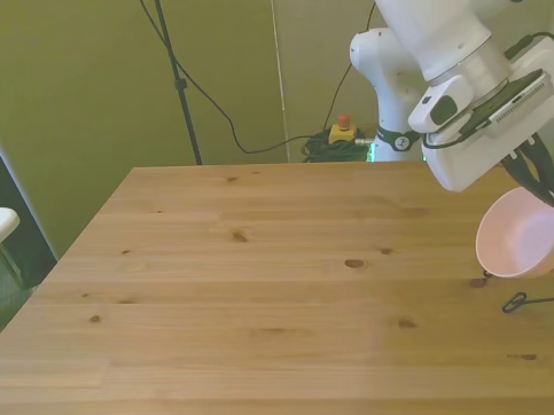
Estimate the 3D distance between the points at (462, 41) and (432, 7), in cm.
4.8
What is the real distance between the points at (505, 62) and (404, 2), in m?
0.129
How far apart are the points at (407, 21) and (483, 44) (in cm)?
8.6
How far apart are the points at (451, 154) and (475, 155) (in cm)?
2.9
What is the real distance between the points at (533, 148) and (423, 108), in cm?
14.2
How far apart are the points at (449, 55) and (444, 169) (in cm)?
12.4
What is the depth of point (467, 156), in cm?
52.5
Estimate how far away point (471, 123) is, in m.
0.519
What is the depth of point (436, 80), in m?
0.506
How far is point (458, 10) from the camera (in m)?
0.474
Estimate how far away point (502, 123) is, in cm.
52.3
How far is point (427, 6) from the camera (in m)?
0.468
